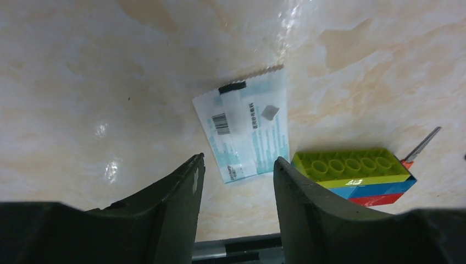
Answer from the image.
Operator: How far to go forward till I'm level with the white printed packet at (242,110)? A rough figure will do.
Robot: About 3 centimetres.
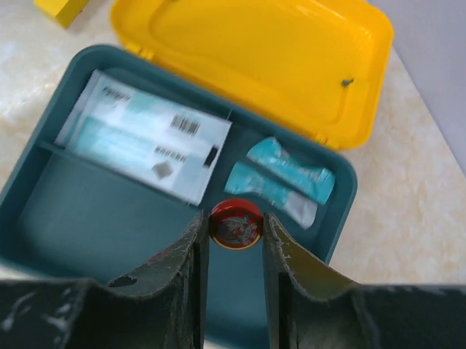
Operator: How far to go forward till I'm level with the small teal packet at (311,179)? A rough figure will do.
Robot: About 8 centimetres.
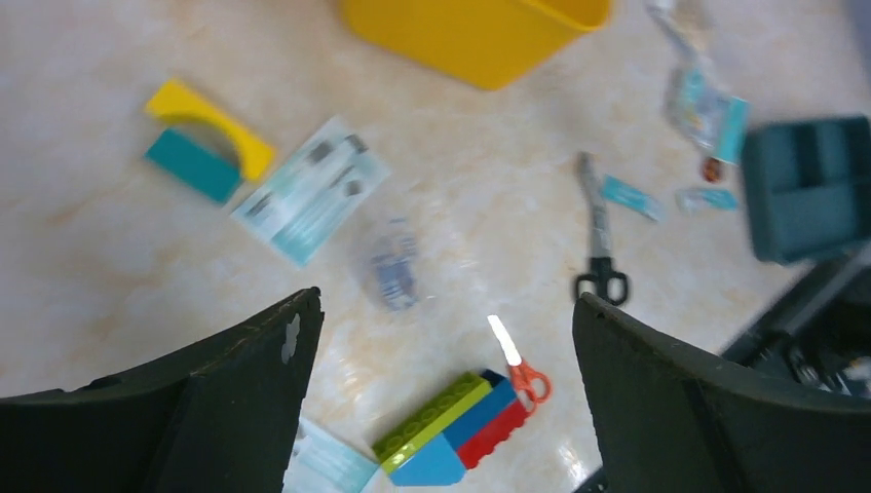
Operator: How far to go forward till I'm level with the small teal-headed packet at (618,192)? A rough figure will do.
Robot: About 23 centimetres.
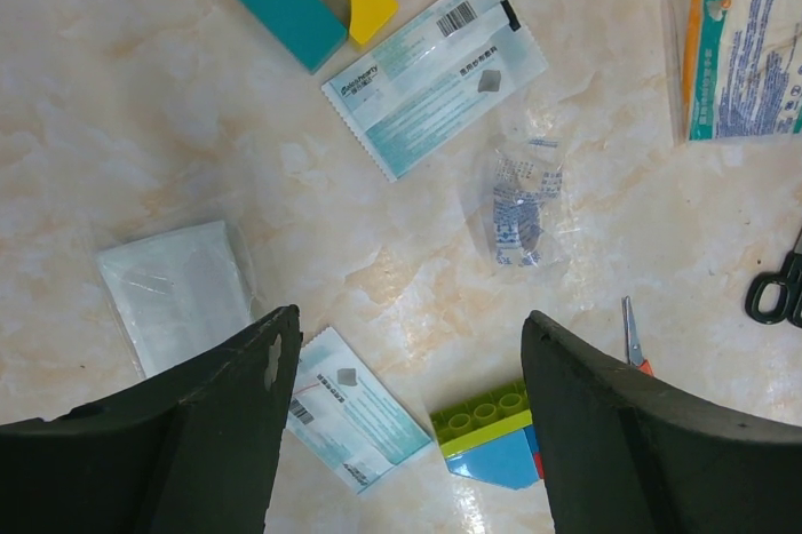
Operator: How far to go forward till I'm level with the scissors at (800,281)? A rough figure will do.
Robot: About 11 centimetres.
